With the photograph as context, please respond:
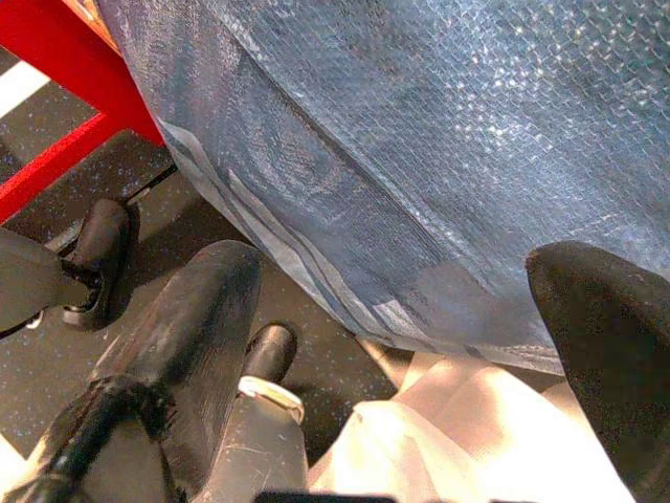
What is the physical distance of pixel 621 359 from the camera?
7.0cm

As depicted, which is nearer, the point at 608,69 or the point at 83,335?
the point at 608,69

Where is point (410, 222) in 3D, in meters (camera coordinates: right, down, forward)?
(0.029, -0.009, 0.162)

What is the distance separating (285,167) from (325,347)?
0.468 m

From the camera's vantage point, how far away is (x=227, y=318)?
0.073m

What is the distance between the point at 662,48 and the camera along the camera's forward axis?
0.263 feet

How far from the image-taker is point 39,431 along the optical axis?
61.4cm

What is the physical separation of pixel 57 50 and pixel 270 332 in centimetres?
41.3

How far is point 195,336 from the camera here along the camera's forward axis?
0.062m

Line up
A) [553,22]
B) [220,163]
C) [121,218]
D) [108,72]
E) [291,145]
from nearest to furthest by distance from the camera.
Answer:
1. [553,22]
2. [291,145]
3. [220,163]
4. [108,72]
5. [121,218]

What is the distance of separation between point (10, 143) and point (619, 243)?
74.8 centimetres

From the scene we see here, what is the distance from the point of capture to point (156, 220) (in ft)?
2.038

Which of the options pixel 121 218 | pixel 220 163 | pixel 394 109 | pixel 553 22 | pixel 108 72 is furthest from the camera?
pixel 121 218

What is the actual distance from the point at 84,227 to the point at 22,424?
1.002 ft

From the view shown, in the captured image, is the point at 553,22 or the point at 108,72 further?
the point at 108,72

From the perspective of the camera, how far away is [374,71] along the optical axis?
12.2 cm

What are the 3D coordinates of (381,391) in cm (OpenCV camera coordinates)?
(7.0, 21.9, 63.5)

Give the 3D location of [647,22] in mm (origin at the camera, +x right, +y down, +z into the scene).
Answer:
(58, -42, 79)

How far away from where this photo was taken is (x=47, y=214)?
615 mm

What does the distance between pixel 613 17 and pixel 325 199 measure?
0.430ft

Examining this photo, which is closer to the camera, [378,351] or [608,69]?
[608,69]

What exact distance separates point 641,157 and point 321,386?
1.924ft

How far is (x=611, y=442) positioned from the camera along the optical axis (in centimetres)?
7.4
